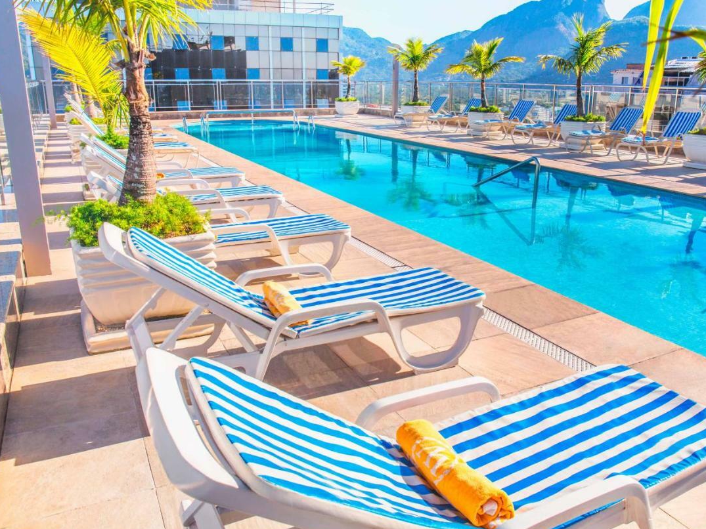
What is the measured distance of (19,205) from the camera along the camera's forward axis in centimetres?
431

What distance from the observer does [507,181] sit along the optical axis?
34.5ft

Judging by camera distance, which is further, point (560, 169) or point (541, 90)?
point (541, 90)

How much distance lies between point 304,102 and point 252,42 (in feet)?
25.7

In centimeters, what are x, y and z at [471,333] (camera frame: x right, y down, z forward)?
(62, 36, 326)

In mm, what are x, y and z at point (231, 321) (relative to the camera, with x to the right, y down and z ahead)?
(-553, 262, 2866)

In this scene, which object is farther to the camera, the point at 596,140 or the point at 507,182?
the point at 596,140

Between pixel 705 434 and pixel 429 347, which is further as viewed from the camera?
pixel 429 347

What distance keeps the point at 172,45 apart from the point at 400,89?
38.7ft

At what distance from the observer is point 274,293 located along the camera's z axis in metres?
3.07

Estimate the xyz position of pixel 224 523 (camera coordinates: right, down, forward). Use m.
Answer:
(-0.36, 0.73, 1.78)

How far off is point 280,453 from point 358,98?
2363 centimetres

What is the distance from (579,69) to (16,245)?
12.5m

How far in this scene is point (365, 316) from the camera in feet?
10.0

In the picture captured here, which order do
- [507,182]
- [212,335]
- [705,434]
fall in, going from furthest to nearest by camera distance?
[507,182] > [212,335] > [705,434]

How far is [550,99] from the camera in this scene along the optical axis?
15255mm

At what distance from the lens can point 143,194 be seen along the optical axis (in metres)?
4.17

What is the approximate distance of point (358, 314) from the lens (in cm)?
308

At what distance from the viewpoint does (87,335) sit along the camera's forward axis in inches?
137

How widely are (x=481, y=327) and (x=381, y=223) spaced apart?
2822 millimetres

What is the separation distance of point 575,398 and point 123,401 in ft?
6.63

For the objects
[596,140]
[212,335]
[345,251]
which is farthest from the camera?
[596,140]

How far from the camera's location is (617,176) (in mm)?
9860
